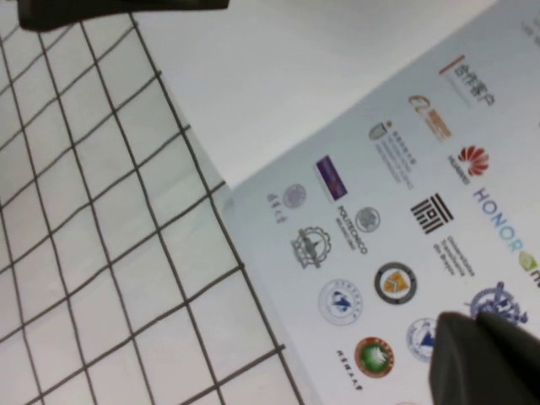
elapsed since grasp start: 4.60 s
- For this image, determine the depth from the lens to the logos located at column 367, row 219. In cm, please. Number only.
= 25.7
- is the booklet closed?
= No, it's lying open.
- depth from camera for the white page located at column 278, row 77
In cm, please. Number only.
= 29.7
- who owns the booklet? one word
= Unknown
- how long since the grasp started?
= 4.60 s
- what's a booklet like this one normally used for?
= Reading printed information
